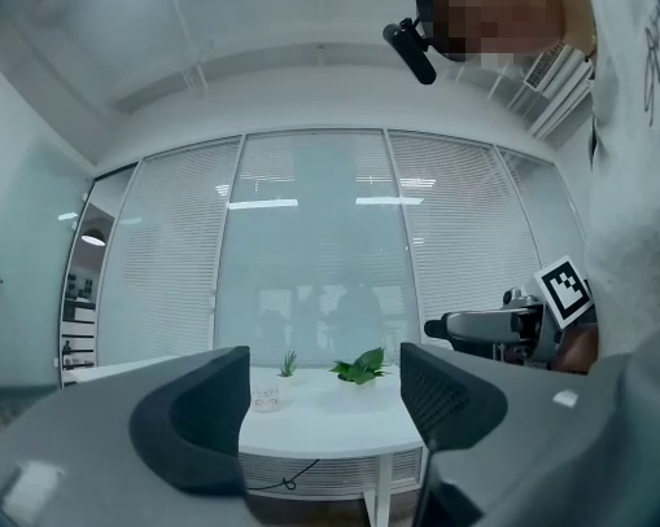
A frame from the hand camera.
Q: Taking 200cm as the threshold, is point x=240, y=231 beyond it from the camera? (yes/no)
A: no
